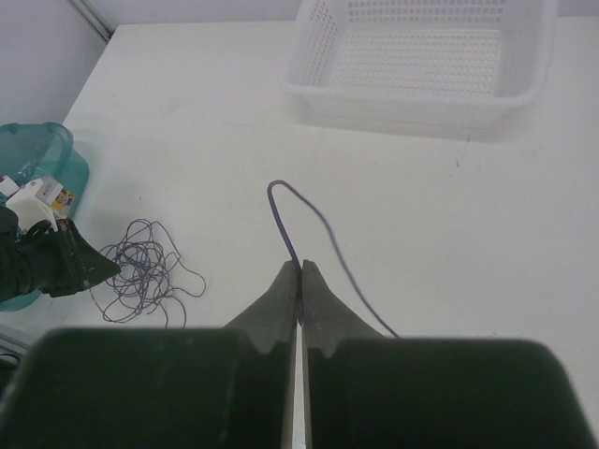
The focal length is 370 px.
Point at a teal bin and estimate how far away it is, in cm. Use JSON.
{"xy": [36, 152], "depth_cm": 76.6}
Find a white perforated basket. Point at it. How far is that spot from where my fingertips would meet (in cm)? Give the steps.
Where the fingertips would meet: pixel (298, 267), depth ≈ 14.9 cm
White perforated basket: pixel (456, 63), depth ≈ 61.5 cm
Ahead = object depth − fingertip depth = 61.5 − 14.9 = 46.6 cm
Right of the fingertips ≈ 26.2 cm
Down from the fingertips ≈ -29.0 cm
Total distance = √(ahead² + right² + down²) = √(46.6² + 26.2² + (-29.0)²) = 60.8 cm
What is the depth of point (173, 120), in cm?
72.3
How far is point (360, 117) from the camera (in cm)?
59.3
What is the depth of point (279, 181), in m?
0.608
